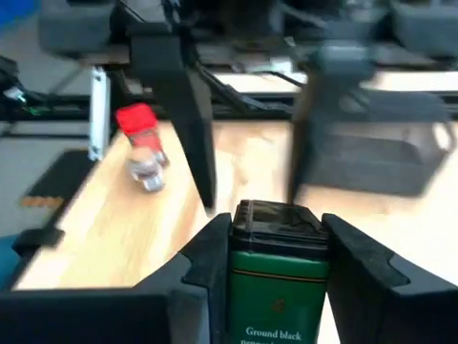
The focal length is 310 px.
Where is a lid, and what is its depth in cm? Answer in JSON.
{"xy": [278, 228], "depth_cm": 9.1}
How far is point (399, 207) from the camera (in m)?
0.392
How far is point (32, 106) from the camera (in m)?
0.617
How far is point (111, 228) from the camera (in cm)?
39.7
